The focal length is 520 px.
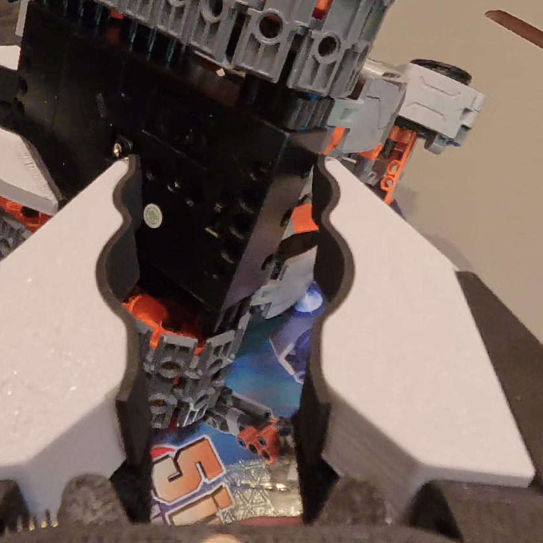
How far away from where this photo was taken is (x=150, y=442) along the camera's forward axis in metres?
0.19

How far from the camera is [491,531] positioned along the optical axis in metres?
0.06

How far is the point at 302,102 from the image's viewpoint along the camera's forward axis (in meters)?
0.12

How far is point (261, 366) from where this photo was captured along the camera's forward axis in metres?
0.21

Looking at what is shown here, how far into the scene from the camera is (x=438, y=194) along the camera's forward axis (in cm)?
34.8

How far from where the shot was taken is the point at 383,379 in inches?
3.02

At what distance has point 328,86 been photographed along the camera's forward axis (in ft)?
0.39

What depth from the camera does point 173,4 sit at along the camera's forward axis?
11.8 cm
